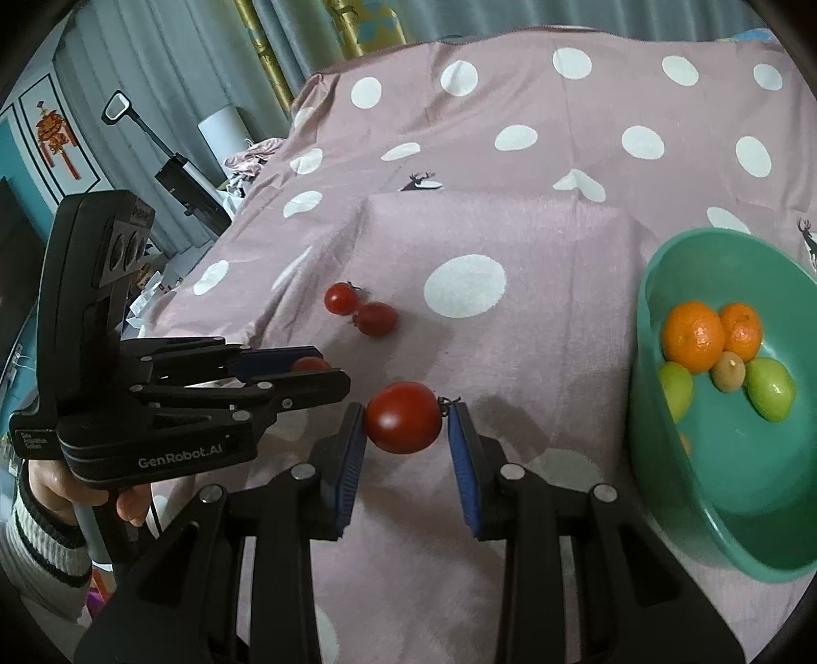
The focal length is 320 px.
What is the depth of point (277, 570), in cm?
4.4
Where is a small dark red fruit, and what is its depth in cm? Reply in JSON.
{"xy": [404, 418], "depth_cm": 10.8}
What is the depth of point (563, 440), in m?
0.14
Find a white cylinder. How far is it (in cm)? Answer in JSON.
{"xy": [222, 130], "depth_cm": 81.7}
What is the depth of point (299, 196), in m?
0.47
